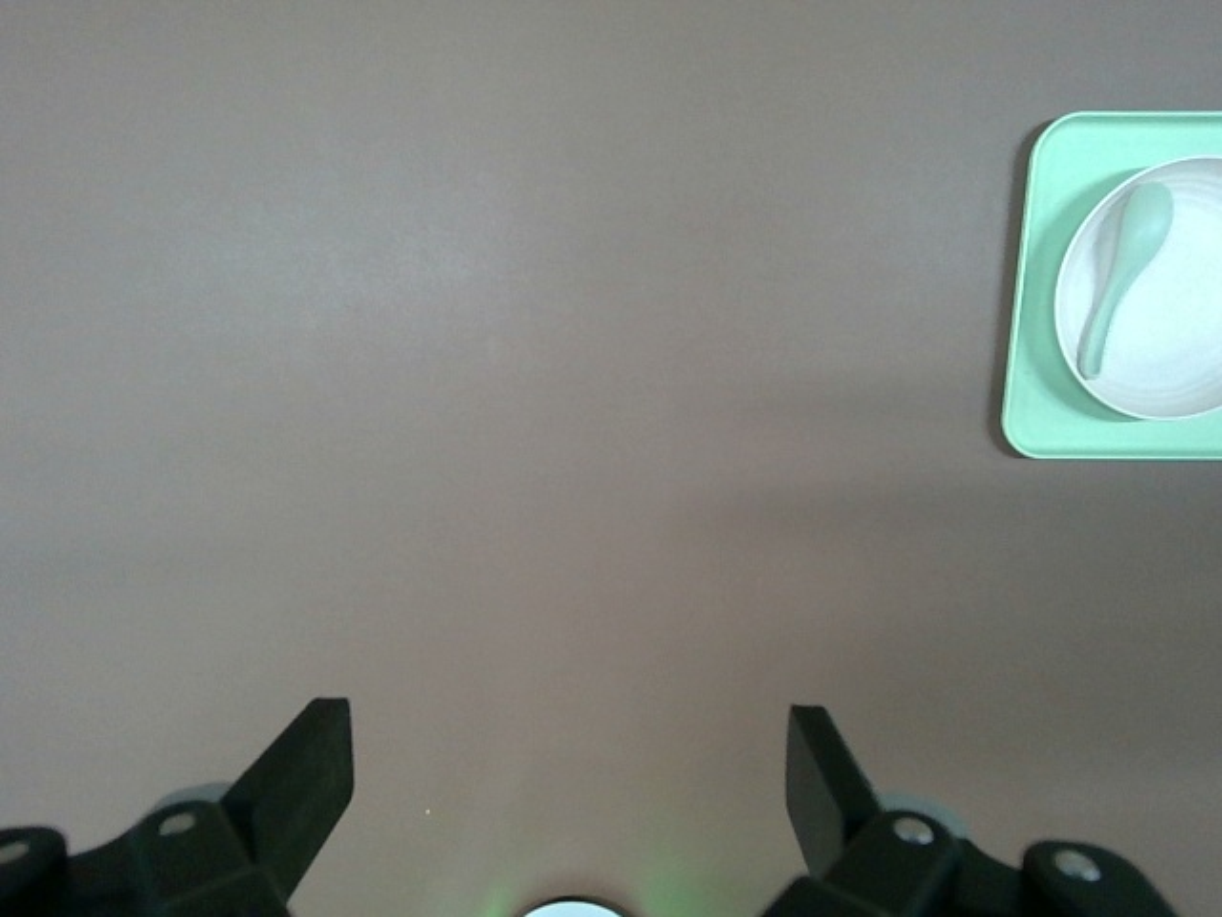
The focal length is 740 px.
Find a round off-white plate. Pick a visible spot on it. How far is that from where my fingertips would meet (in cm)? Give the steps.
Where the fingertips would meet: at (570, 746), depth ≈ 16.4 cm
Round off-white plate: at (1159, 373), depth ≈ 59.1 cm
Forward = object depth − fingertip depth = 59.1 − 16.4 = 42.7 cm
Right of the fingertips ≈ 44.8 cm
Down from the fingertips ≈ -13.7 cm
Straight-line distance = √(forward² + right² + down²) = √(42.7² + 44.8² + (-13.7)²) = 63.4 cm
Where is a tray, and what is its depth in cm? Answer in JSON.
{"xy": [1089, 151], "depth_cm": 56.3}
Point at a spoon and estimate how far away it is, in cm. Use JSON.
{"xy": [1148, 211], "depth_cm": 55.8}
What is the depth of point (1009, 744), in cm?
66.2
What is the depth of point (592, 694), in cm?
65.6
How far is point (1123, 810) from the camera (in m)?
0.674
